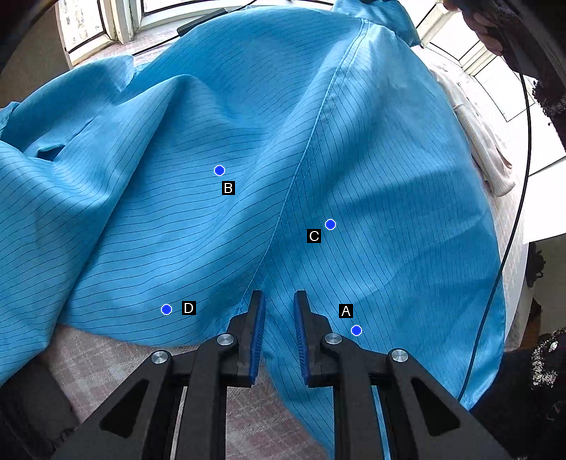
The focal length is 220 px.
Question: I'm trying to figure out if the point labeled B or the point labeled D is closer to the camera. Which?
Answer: point labeled D

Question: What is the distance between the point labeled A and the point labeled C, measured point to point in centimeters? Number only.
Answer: 7.3

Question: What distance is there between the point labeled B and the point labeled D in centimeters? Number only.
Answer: 9.6

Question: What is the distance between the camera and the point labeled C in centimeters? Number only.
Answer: 13.1

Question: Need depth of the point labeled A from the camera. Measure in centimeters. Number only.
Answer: 12.9

